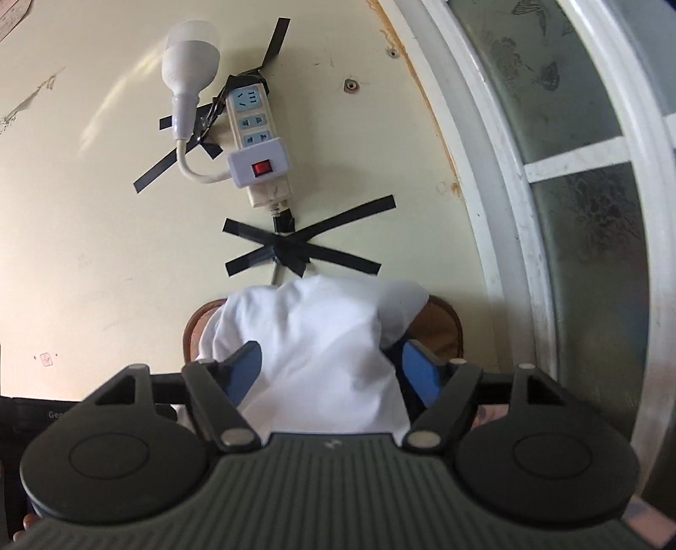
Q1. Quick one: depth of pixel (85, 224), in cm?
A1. ~38.4 centimetres

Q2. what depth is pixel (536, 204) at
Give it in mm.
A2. ~328 millimetres

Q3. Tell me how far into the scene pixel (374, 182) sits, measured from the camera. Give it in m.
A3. ~0.414 metres

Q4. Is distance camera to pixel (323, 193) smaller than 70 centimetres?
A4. Yes

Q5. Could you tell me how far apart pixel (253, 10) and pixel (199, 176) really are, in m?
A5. ~0.325 metres

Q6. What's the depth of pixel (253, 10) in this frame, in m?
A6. ~0.379 metres

